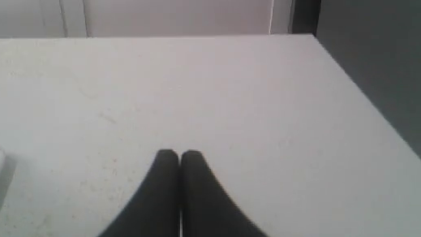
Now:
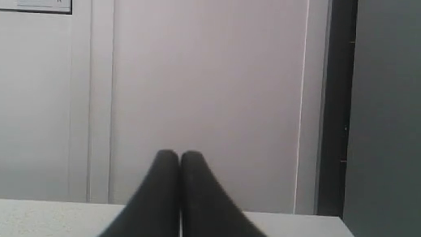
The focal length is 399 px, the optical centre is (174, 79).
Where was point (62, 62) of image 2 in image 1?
out of view
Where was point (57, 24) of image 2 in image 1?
out of view
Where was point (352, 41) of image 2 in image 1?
out of view
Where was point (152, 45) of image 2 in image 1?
out of view
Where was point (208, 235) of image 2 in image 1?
on the gripper
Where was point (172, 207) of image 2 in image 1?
on the gripper
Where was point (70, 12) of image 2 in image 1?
out of view
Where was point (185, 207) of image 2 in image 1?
on the gripper
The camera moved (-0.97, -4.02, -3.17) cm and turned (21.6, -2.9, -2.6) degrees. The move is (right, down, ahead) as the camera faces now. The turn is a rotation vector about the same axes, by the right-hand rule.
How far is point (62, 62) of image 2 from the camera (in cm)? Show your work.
In image 1: out of view, so can't triangulate
Depth: about 107.3 cm
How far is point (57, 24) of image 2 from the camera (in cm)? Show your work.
In image 1: out of view, so can't triangulate
Depth: about 107.1 cm
